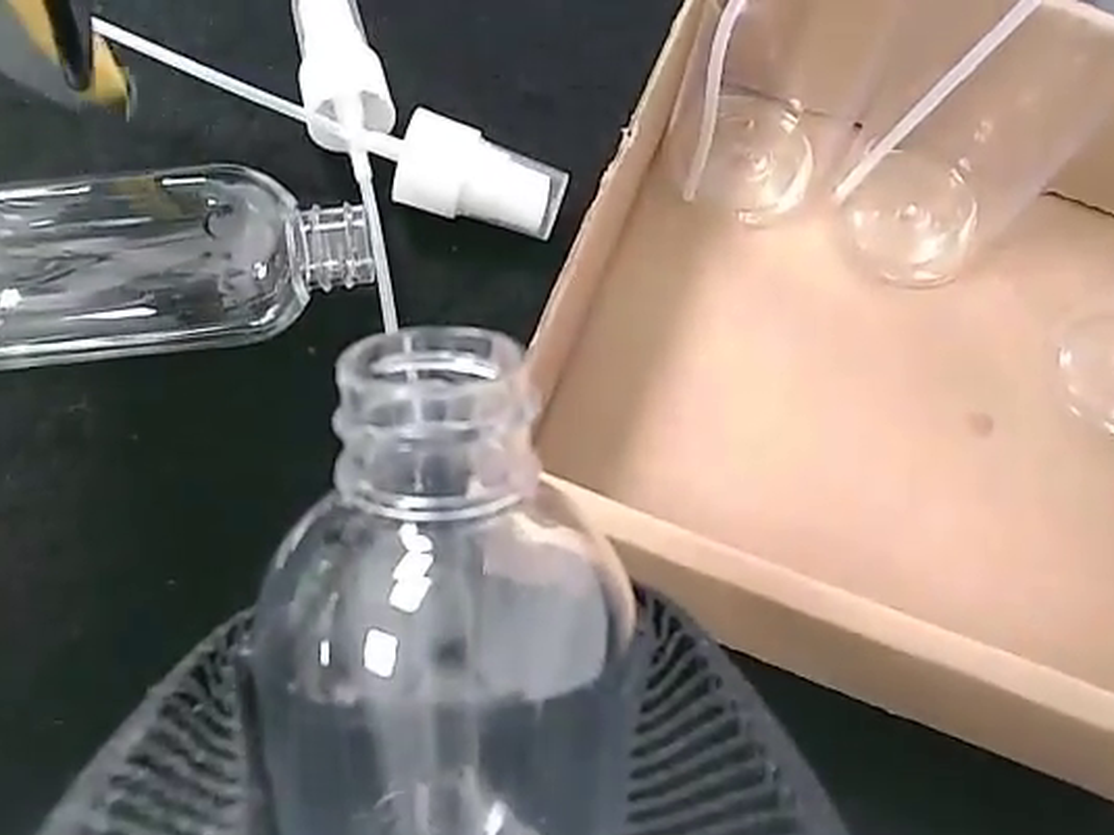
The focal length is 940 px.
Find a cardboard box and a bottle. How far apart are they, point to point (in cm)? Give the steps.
Cardboard box: pixel (840, 459), depth ≈ 22.6 cm
Bottle: pixel (59, 271), depth ≈ 20.9 cm
Difference across the image ≈ 18.3 cm
Depth difference = 22.6 - 20.9 = 1.7 cm
Straight-line distance = √(difference across the image² + depth difference²) = √(18.3² + 1.7²) = 18.4 cm
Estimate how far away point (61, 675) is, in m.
0.22
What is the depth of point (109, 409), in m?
0.23
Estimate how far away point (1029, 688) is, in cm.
15.1
